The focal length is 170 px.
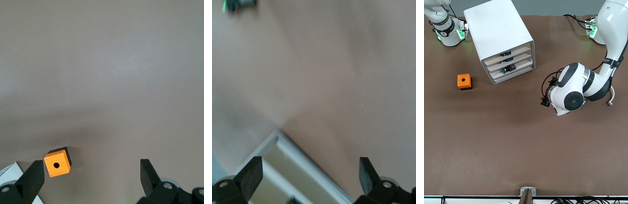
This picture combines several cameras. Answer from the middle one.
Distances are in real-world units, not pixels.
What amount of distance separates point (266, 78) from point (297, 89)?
7.3 cm

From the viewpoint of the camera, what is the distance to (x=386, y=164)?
1.030ft

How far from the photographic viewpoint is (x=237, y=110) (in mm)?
450

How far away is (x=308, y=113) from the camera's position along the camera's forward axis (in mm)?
340

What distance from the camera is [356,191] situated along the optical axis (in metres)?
0.393

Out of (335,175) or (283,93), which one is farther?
(335,175)

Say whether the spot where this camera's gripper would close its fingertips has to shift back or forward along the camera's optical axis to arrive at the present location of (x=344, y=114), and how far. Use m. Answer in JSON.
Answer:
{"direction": "forward", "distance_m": 0.137}

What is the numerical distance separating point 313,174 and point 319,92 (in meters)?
0.216

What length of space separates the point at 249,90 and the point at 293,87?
0.128 metres

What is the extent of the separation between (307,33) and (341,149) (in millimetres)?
236

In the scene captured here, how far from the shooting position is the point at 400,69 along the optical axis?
0.223 meters

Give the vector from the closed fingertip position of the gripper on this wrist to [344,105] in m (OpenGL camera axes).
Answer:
(0.058, 0.058, -0.128)

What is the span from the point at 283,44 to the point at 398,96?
0.680ft

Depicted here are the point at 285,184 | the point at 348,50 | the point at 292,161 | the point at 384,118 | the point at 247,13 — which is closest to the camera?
the point at 348,50

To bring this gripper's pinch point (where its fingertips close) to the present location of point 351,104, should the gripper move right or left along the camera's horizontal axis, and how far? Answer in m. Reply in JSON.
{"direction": "right", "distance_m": 0.069}

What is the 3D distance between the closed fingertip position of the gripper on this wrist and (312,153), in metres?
0.241

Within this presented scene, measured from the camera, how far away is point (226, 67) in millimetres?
386

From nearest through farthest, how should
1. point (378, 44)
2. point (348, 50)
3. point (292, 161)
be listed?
point (378, 44) < point (348, 50) < point (292, 161)

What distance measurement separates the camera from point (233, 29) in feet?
1.059

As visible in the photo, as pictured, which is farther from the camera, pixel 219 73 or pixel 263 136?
pixel 263 136

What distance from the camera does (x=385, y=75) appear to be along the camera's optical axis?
236 mm

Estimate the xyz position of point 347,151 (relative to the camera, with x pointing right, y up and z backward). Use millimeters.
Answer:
(70, -103, -343)

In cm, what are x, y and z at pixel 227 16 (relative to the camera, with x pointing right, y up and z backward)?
(-16.1, 16.0, -31.4)

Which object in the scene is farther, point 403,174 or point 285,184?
point 285,184

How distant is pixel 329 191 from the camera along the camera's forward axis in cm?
40.6

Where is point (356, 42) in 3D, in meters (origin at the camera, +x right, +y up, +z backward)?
(0.060, 0.085, -0.233)

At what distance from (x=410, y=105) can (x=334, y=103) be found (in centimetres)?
12.4
